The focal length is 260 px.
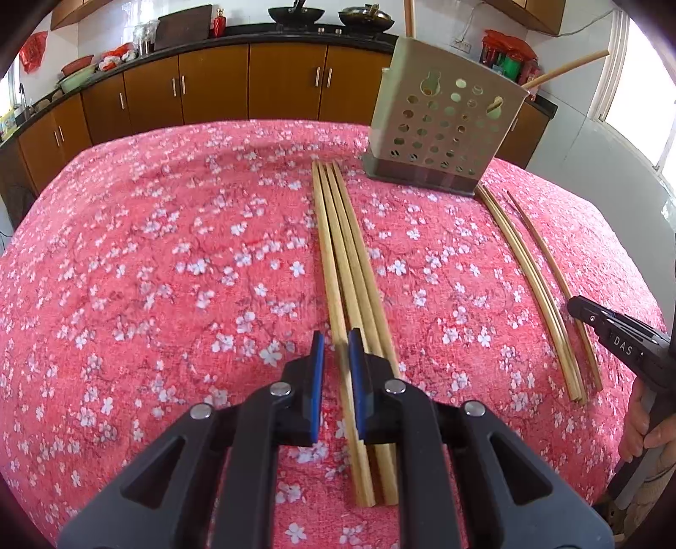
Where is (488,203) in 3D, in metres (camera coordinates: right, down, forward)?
(0.165, -0.079, 0.239)

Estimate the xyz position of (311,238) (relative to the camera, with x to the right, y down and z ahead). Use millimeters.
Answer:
(-17, -24, 170)

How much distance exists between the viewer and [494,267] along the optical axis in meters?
0.18

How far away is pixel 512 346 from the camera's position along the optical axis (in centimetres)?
13.9

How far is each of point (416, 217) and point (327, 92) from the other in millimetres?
1205

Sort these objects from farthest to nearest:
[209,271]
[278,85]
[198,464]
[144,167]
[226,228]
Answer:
[278,85] > [144,167] > [226,228] > [209,271] > [198,464]

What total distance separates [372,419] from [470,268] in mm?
150

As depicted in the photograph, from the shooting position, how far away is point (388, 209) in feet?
0.66

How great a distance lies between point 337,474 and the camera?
0.09m

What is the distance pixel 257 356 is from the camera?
0.12 meters

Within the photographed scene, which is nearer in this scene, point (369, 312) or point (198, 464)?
point (198, 464)

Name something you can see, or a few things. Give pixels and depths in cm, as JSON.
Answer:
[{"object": "red flowered cloth", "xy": [169, 274], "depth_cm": 13.6}, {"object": "beige perforated utensil holder", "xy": [439, 126], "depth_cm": 18.5}]

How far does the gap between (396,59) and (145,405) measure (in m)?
0.28

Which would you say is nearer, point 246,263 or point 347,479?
point 347,479

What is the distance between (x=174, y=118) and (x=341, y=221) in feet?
4.70

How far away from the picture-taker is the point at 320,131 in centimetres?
28.2

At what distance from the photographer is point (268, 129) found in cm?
27.3

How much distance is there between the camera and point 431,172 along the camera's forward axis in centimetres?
22.6
